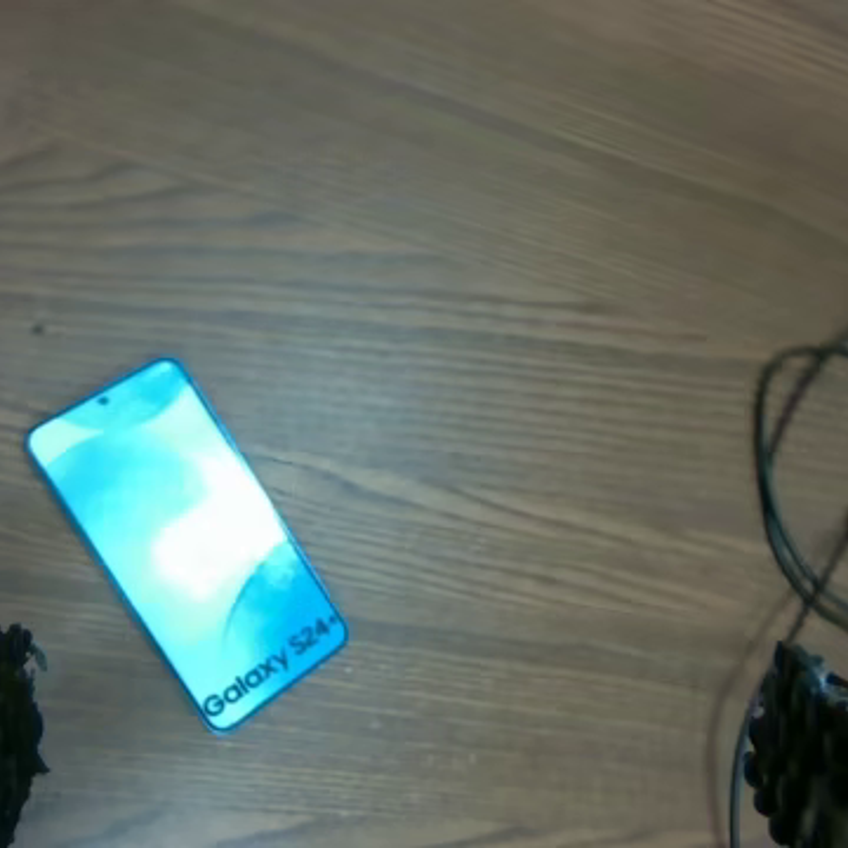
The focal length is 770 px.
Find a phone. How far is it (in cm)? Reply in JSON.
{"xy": [151, 479], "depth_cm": 33.9}
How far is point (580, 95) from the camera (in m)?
0.458
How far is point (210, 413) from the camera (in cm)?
35.0
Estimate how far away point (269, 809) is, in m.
0.346
